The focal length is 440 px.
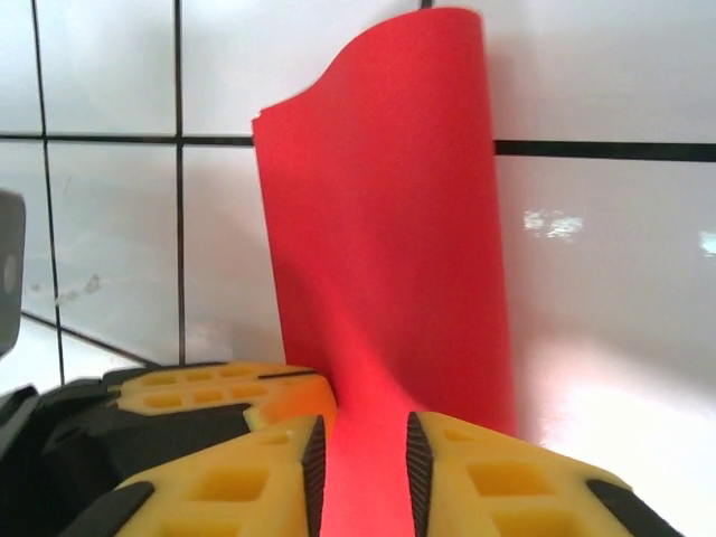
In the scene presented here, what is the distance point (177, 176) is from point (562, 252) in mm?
145

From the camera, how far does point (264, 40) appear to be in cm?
14.7

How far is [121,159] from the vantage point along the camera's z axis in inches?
7.59

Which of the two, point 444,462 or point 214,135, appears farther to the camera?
point 214,135

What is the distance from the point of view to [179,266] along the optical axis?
0.184 meters

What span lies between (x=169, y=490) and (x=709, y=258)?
0.116 meters

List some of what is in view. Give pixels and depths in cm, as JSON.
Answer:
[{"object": "paper", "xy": [392, 247], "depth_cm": 13.2}]

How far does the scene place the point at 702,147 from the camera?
95 mm

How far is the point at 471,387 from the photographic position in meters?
0.126

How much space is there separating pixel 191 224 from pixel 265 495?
136mm

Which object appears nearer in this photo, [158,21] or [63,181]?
[158,21]

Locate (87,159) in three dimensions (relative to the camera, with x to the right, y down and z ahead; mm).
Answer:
(-126, -53, 205)

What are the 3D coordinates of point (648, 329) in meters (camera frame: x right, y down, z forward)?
(0.070, 0.013, 0.105)

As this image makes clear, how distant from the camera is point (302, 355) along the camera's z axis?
0.515 ft

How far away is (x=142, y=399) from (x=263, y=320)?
0.053 metres

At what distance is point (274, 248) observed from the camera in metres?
0.157

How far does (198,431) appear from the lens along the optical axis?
0.111 m

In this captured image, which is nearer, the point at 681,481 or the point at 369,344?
the point at 681,481
